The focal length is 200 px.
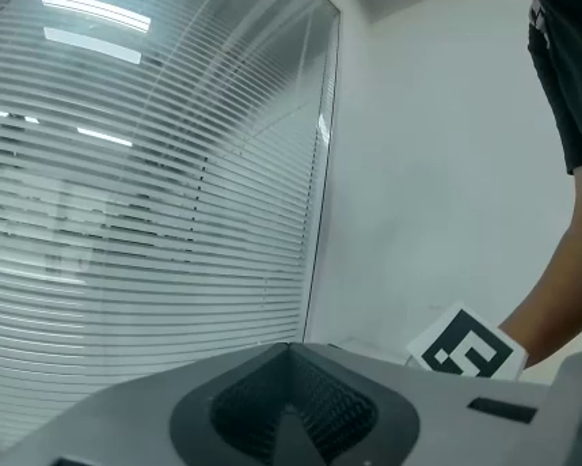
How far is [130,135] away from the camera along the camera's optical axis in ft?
1.115

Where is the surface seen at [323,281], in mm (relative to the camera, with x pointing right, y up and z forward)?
(110, -166, 676)

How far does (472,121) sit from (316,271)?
2.395 ft

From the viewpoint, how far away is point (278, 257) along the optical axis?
23.66 inches

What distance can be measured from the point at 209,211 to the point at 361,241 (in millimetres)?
461

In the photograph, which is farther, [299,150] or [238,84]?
[299,150]

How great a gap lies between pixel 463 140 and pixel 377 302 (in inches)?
22.72

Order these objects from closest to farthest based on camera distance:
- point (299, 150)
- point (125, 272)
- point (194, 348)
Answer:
point (125, 272) < point (194, 348) < point (299, 150)

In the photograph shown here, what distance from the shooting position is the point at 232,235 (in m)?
0.507

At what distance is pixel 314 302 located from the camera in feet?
2.247

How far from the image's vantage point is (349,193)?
0.691m

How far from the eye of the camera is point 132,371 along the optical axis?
0.334 metres

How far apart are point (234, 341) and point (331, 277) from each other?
0.364m

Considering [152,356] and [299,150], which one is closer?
[152,356]

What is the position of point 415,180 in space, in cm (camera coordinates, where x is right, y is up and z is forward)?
(38.8, 16.8, 57.0)

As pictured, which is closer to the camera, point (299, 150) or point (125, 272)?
point (125, 272)

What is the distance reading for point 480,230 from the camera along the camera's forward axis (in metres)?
0.449

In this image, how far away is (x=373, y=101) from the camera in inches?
26.96

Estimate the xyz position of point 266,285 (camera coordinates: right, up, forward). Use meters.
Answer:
(-0.071, -0.153, 0.576)

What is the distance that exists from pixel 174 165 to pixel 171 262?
0.703 feet

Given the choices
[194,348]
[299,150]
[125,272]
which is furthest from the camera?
[299,150]

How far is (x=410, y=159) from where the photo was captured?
0.585m

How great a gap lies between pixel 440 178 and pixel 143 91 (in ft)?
2.634
